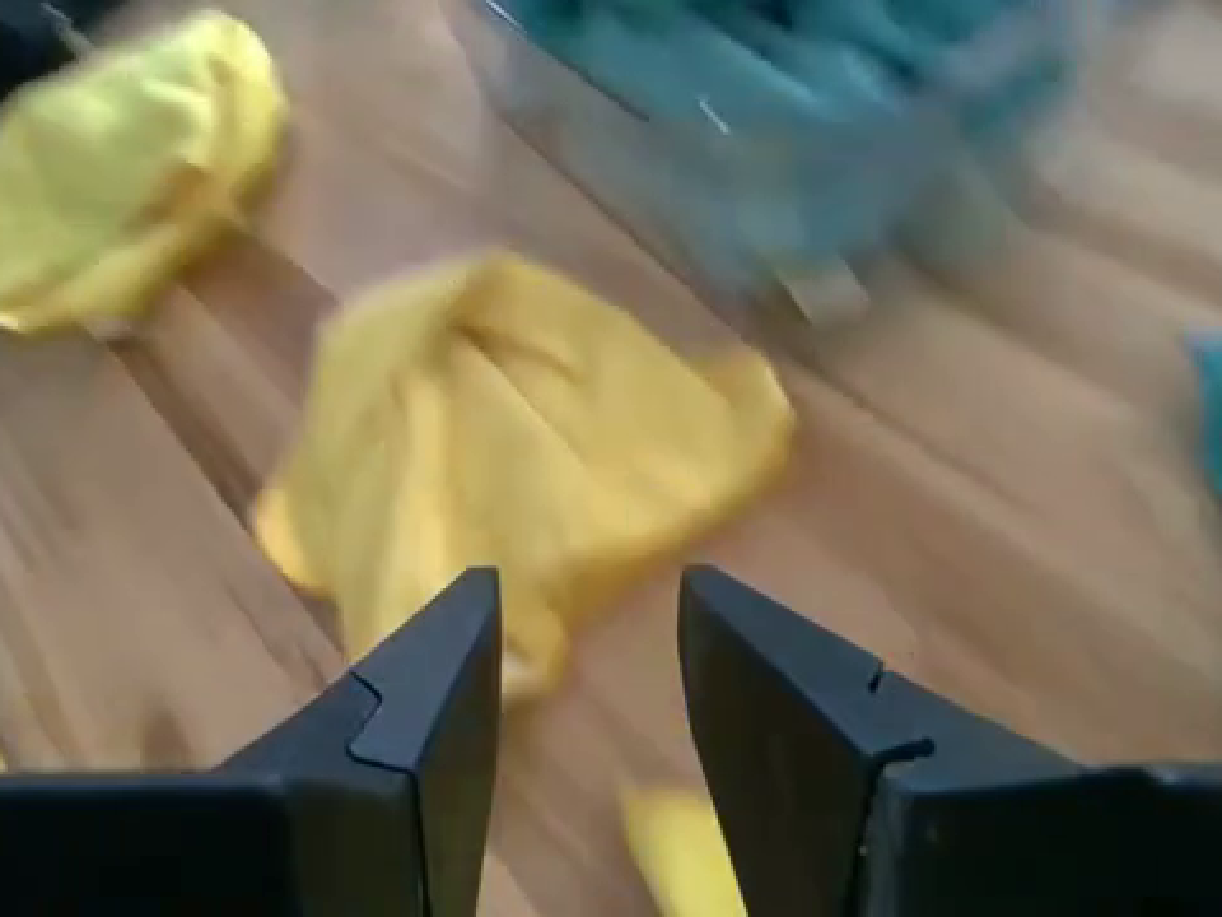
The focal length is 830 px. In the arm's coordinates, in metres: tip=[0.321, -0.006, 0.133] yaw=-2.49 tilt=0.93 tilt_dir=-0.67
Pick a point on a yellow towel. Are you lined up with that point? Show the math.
Yellow towel: pixel (113, 164)
Where the gripper would land if lowered vertically: (719, 785)
Gap right in the image ≈ -0.252 m
Gap up in the image ≈ 0.291 m
Image right, in the arm's axes = (cos(yaw), sin(yaw)) = (cos(-2.49), sin(-2.49)) = (-0.795, -0.606)
Image up, in the arm's axes = (-sin(yaw), cos(yaw)) = (0.606, -0.795)
Move = gap right × image right + gap up × image up = -0.252 × (-0.795, -0.606) + 0.291 × (0.606, -0.795) = (0.377, -0.079) m
Target = tip + move = (0.321, -0.006) + (0.377, -0.079) = (0.698, -0.085) m
Distance to move = √(0.377² + (-0.079)²) = 0.385 m
Lined up (within 0.02 m)? 0.385 ≥ 0.02, so no
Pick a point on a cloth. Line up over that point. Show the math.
Cloth: pixel (520, 447)
Where the gripper would land if lowered vertically: (719, 785)
Gap right in the image ≈ -0.046 m
Gap up in the image ≈ 0.098 m
Image right, in the arm's axes = (cos(yaw), sin(yaw)) = (cos(-2.49), sin(-2.49)) = (-0.795, -0.606)
Image up, in the arm's axes = (-sin(yaw), cos(yaw)) = (0.606, -0.795)
Move = gap right × image right + gap up × image up = -0.046 × (-0.795, -0.606) + 0.098 × (0.606, -0.795) = (0.096, -0.050) m
Target = tip + move = (0.321, -0.006) + (0.096, -0.050) = (0.417, -0.056) m
Distance to move = √(0.096² + (-0.050)²) = 0.108 m
Already lined up (within 0.02 m)? 0.108 ≥ 0.02, so no
